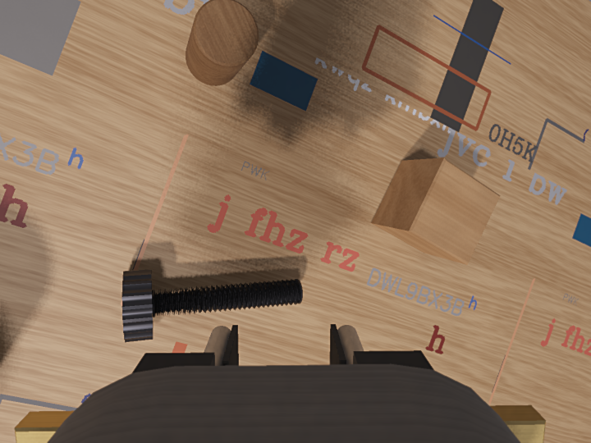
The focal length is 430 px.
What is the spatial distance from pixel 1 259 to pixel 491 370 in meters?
0.349

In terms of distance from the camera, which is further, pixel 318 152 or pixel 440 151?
pixel 440 151

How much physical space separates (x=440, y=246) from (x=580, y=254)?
7.31 inches

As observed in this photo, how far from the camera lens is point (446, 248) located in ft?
0.866

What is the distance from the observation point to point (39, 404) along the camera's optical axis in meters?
0.246

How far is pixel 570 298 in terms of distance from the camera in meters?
0.368

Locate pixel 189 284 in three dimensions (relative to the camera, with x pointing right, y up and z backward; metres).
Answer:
(-0.065, -0.038, -0.266)

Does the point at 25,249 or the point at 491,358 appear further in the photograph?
the point at 491,358

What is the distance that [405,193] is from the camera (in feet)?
0.912

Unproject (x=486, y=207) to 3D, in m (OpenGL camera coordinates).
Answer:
(0.119, 0.008, -0.270)

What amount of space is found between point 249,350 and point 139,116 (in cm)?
16.0

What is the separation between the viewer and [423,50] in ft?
0.987

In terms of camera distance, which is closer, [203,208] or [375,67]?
[203,208]

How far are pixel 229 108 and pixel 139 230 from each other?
9.0cm

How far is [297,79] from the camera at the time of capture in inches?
10.81

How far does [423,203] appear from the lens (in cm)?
25.6

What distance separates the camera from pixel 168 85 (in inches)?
9.88
